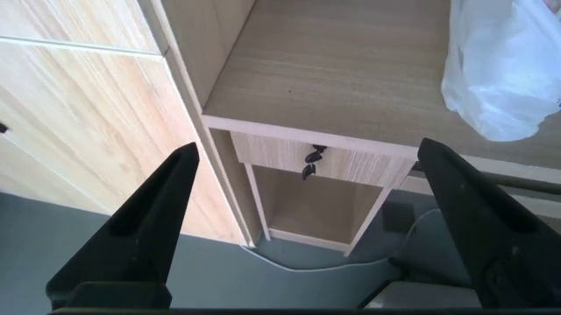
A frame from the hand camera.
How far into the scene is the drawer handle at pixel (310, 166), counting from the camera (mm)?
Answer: 435 mm
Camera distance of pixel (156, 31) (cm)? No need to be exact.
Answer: 29 cm
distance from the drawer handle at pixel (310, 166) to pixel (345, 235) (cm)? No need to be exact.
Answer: 53 cm
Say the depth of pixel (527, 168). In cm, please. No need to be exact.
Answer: 35 cm
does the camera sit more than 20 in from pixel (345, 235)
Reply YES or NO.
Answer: YES
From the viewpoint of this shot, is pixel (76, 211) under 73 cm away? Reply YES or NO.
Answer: NO
